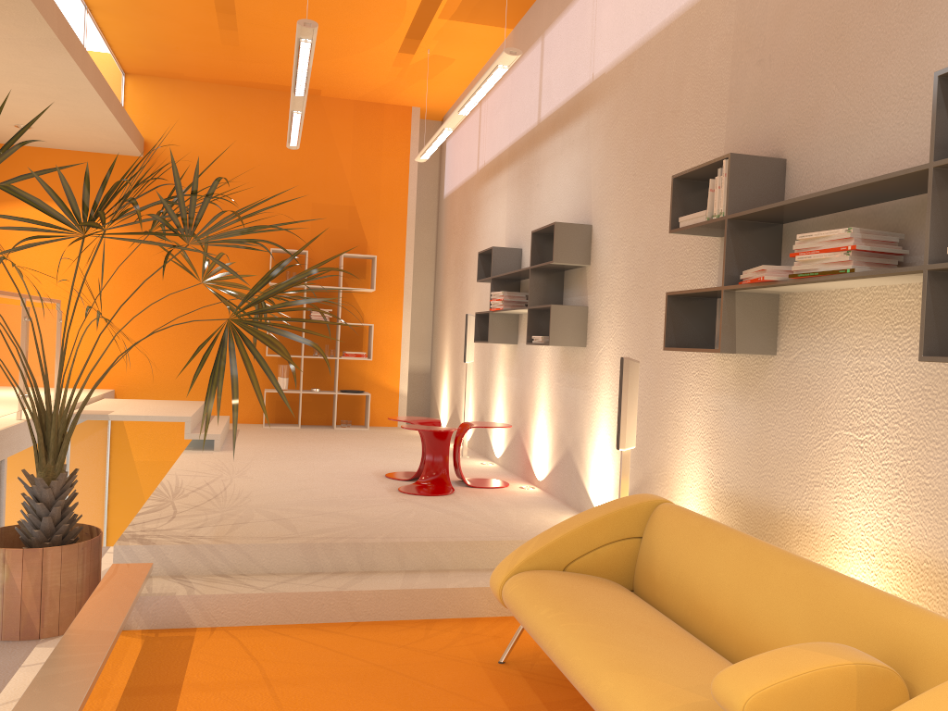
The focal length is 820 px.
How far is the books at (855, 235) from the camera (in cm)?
269.0
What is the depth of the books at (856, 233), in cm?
269.1
